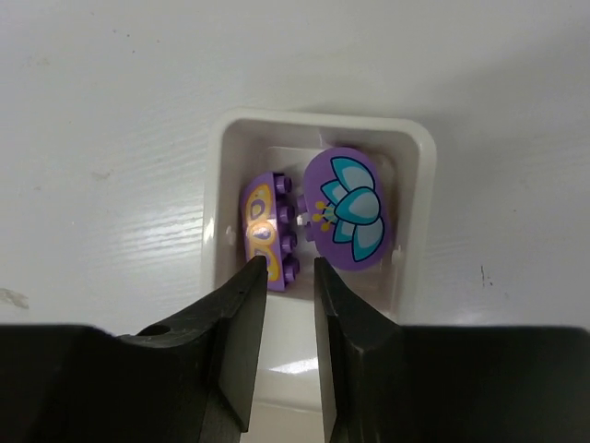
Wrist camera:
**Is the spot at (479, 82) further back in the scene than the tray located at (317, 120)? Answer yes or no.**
Yes.

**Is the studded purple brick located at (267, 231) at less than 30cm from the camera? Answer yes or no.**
Yes.

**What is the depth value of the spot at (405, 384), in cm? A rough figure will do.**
3

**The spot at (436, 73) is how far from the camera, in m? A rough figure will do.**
0.20

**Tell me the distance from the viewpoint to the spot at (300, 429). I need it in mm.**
222

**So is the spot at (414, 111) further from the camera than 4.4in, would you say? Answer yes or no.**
Yes.

